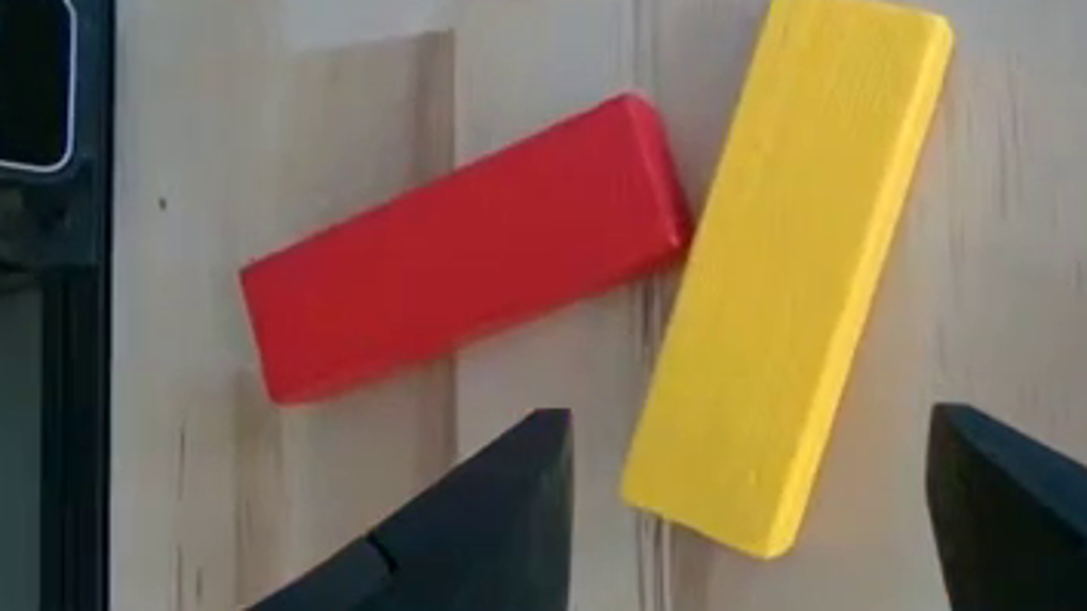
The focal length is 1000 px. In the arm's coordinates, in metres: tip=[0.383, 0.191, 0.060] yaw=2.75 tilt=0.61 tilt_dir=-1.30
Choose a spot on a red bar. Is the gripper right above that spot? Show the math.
Red bar: pixel (468, 247)
Where the gripper would land: (883, 421)
Offset right in the picture ≈ -0.071 m
Offset up in the picture ≈ 0.031 m
Picture right, in the arm's axes = (cos(yaw), sin(yaw)) = (cos(2.75), sin(2.75)) = (-0.924, 0.382)
Picture up, in the arm's axes = (-sin(yaw), cos(yaw)) = (-0.382, -0.924)
Move = offset right * picture right + offset up * picture up = -0.071 * (-0.924, 0.382) + 0.031 * (-0.382, -0.924) = (0.054, -0.056) m
Goal = tip + move = (0.383, 0.191) + (0.054, -0.056) = (0.437, 0.135) m
Length of the move = sqrt(0.054^2 + (-0.056)^2) = 0.078 m
Lined up (within 0.02 m)? 0.078 >= 0.02, so no
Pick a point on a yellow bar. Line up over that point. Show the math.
Yellow bar: pixel (787, 265)
Where the gripper would land: (883, 421)
Offset right in the picture ≈ -0.012 m
Offset up in the picture ≈ 0.025 m
Picture right, in the arm's axes = (cos(yaw), sin(yaw)) = (cos(2.75), sin(2.75)) = (-0.924, 0.382)
Picture up, in the arm's axes = (-sin(yaw), cos(yaw)) = (-0.382, -0.924)
Move = offset right * picture right + offset up * picture up = -0.012 * (-0.924, 0.382) + 0.025 * (-0.382, -0.924) = (0.002, -0.028) m
Goal = tip + move = (0.383, 0.191) + (0.002, -0.028) = (0.385, 0.163) m
Length of the move = sqrt(0.002^2 + (-0.028)^2) = 0.028 m
Lined up already (within 0.02 m)? 0.028 >= 0.02, so no
